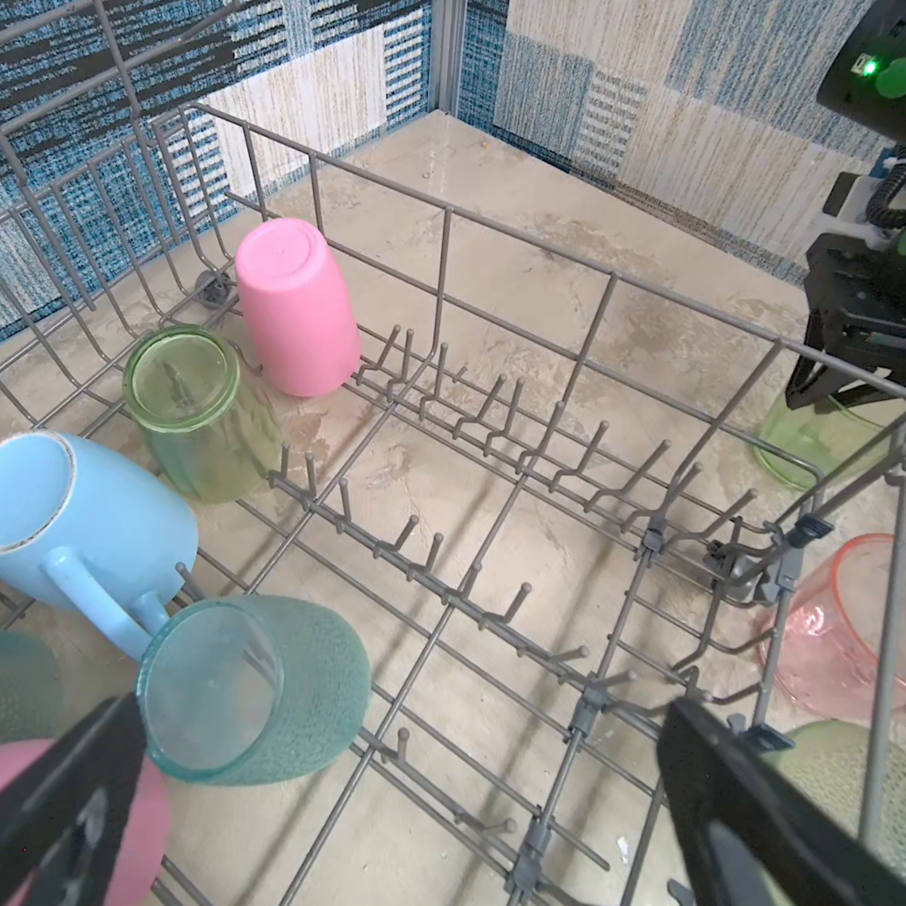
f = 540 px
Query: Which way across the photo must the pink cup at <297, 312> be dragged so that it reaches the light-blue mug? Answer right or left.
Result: left
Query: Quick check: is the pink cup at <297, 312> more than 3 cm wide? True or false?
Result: true
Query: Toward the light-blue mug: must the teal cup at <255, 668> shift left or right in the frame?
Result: left
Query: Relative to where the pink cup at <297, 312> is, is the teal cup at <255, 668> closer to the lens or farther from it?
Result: closer
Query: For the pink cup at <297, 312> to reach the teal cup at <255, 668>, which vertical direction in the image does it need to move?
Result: down
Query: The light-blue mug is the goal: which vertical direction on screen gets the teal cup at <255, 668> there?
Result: up
